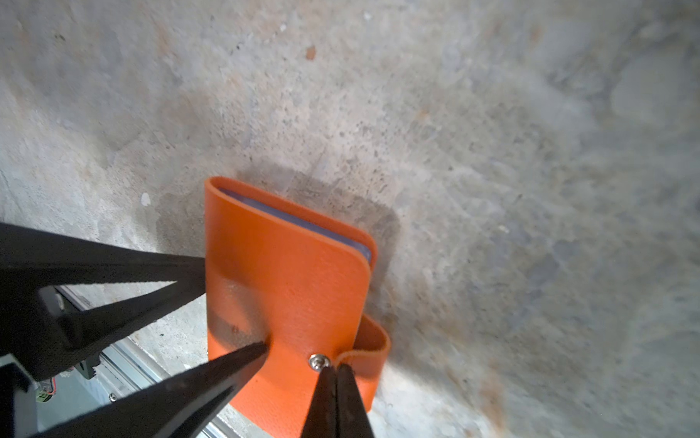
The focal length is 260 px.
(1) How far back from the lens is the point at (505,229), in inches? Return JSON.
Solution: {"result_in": 3.0}
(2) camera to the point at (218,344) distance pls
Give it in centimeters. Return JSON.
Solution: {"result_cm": 11.2}
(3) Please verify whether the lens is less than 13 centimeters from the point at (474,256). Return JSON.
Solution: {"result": true}
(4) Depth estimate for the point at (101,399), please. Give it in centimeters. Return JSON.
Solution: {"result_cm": 24.2}
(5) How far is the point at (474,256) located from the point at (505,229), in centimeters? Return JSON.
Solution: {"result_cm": 1.1}
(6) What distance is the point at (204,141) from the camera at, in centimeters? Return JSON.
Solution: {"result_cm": 10.8}
